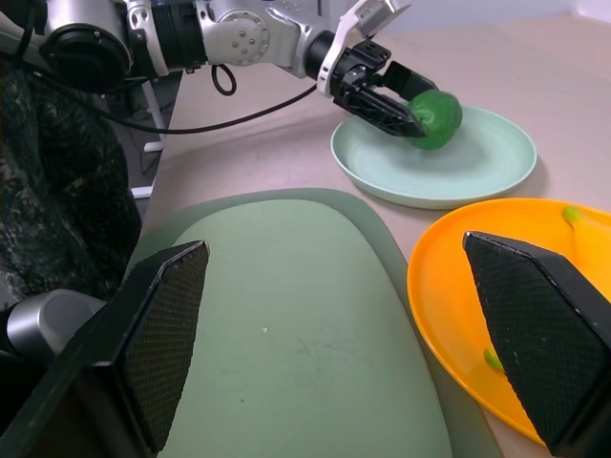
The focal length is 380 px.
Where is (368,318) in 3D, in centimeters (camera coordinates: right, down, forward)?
(4.3, 5.9, 24.4)

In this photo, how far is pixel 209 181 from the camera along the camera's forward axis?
38.7 cm

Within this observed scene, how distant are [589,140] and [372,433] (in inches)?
14.95

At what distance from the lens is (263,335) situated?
24.2 centimetres

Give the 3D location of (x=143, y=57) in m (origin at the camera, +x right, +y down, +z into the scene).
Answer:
(-0.142, -0.153, 0.336)

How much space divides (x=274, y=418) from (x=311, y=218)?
16.3 centimetres

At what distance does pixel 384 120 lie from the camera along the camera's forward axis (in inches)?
13.77

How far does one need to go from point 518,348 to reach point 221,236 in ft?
0.858

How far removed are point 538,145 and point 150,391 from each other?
1.436ft

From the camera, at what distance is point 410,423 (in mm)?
193

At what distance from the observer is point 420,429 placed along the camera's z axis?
190 mm

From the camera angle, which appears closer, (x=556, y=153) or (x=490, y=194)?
(x=490, y=194)

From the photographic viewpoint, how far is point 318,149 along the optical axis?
416 mm

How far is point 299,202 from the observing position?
33.8 cm

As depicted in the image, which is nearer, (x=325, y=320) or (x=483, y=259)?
(x=483, y=259)

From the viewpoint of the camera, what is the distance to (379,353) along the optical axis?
0.736ft

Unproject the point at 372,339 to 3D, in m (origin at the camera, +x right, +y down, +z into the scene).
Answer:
(0.044, 0.069, 0.232)

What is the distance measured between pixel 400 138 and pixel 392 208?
0.382 feet

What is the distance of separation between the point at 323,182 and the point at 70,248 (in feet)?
1.410

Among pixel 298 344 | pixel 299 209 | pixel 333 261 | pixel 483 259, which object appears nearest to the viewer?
pixel 483 259

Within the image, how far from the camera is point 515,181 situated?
0.313 meters

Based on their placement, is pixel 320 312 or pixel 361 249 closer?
pixel 320 312

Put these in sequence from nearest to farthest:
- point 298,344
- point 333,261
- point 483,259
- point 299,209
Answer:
point 483,259, point 298,344, point 333,261, point 299,209
